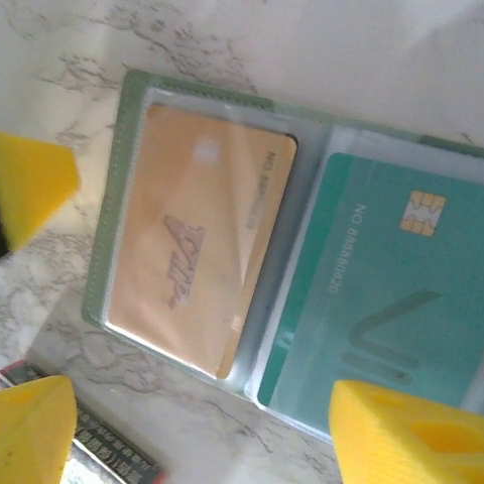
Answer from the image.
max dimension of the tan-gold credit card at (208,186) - 88 mm.
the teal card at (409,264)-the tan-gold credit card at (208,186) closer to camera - The teal card.
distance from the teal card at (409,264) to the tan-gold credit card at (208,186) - 67 mm.
